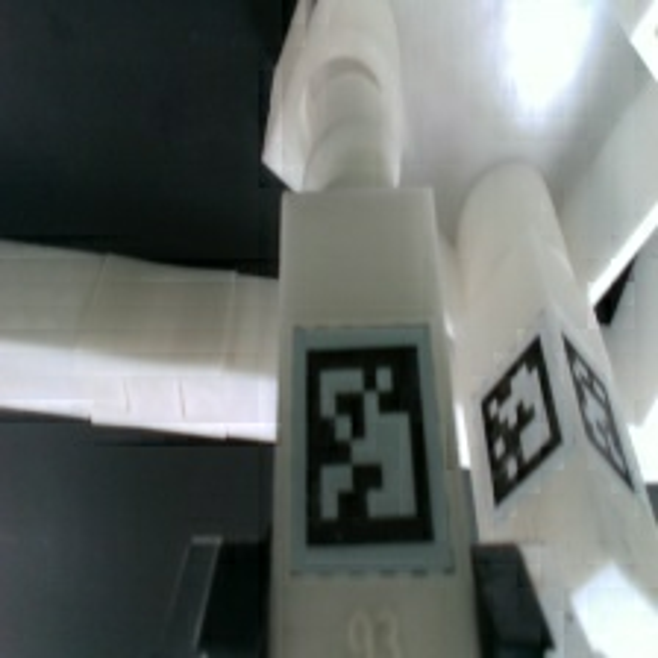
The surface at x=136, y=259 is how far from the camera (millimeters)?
185 millimetres
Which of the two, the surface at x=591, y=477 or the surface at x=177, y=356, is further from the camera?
the surface at x=177, y=356
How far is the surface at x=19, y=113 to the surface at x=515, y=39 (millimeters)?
166 millimetres
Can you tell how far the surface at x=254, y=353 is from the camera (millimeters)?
172 millimetres
